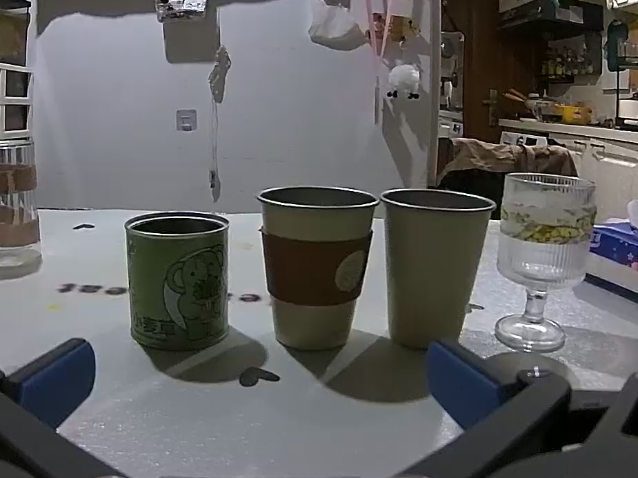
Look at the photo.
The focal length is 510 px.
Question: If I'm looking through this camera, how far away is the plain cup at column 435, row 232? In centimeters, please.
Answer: Approximately 31.7cm

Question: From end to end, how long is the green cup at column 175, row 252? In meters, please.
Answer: Approximately 0.101m

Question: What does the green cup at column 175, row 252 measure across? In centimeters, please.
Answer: Approximately 6.7cm

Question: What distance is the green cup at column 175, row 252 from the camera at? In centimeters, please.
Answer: Approximately 32.4cm

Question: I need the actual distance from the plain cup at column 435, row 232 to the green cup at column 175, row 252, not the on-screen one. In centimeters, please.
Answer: Approximately 16.7cm

